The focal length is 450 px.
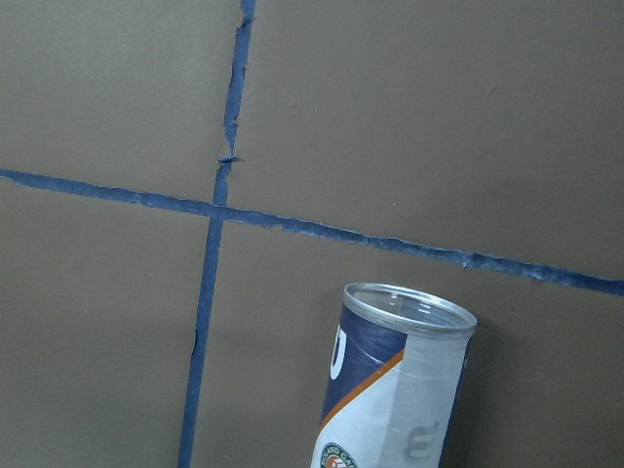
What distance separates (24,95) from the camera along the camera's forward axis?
333 mm

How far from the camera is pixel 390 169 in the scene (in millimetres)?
295

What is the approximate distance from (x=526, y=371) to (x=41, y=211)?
360mm

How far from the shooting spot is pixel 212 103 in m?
0.310

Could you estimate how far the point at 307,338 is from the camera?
314mm

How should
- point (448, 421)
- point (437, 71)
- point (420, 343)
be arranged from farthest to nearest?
point (437, 71) > point (448, 421) > point (420, 343)

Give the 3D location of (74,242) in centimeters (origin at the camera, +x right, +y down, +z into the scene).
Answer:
(-17.7, 0.4, 33.7)

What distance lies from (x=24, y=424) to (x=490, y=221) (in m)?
0.385

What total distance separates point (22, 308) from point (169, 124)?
0.186 meters

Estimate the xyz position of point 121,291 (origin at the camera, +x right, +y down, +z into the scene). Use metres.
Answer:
(-0.141, 0.040, 0.334)

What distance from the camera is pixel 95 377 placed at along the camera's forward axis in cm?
34.5

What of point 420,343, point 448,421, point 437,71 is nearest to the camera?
point 420,343

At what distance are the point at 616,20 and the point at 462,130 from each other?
107mm

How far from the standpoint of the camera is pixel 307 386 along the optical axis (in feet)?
1.042

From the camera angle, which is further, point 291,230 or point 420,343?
point 291,230

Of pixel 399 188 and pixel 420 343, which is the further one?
pixel 399 188

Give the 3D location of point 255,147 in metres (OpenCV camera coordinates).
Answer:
(-0.038, -0.060, 0.308)

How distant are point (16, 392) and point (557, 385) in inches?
15.69

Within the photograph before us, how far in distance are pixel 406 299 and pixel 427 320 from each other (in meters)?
0.019

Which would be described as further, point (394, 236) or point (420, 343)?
point (394, 236)

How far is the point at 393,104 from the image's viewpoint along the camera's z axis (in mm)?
291

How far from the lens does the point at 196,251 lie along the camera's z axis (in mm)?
322

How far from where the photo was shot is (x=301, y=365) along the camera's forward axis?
31.7 centimetres
